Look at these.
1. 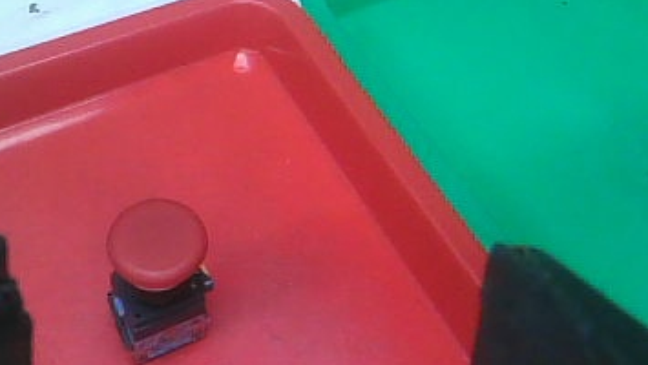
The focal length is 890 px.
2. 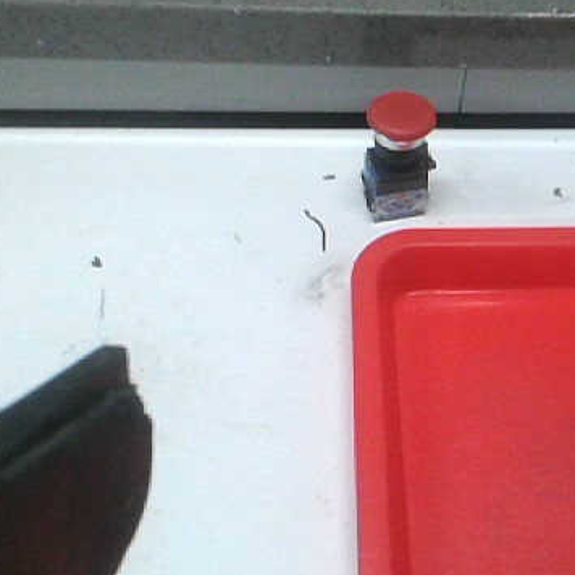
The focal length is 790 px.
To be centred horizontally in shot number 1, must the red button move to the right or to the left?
Right.

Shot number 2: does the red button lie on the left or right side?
Right.

